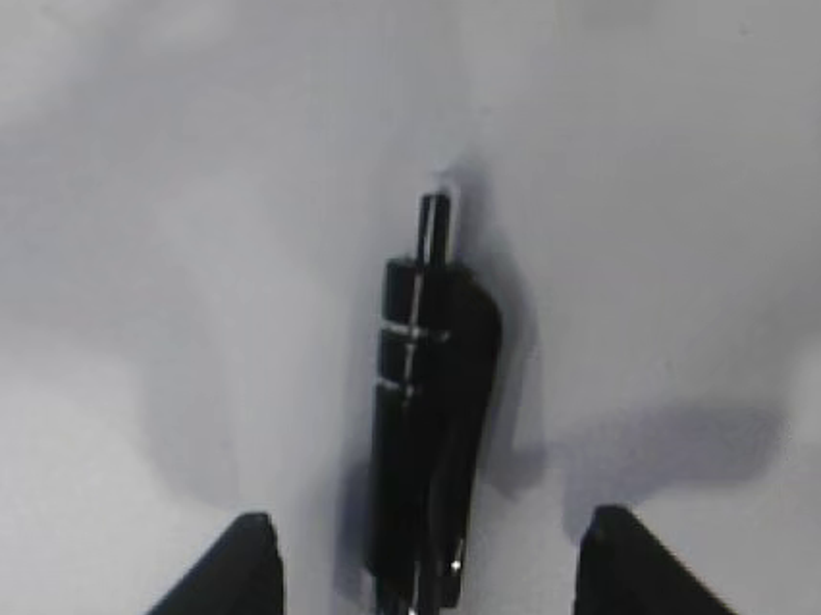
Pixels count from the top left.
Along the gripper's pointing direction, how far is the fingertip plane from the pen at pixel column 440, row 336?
The fingertips would come level with the pen at pixel column 440, row 336 after a forward move of 0.7 centimeters.
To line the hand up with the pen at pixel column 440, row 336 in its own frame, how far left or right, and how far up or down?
The in-plane displacement from the gripper axis to the pen at pixel column 440, row 336 amounts to 0.2 centimeters right and 2.5 centimeters up.
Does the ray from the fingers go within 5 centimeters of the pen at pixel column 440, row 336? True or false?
True.
